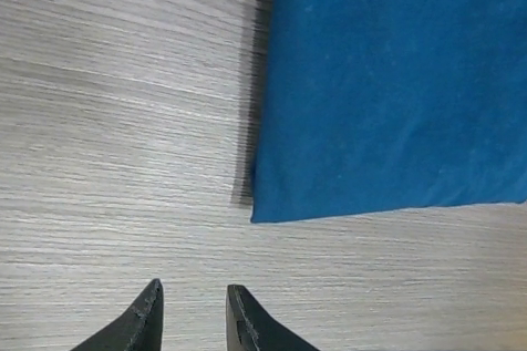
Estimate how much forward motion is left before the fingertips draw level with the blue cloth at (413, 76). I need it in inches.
About 5.4 in along the axis.
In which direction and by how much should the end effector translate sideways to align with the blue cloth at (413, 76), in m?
Around 0.119 m right.
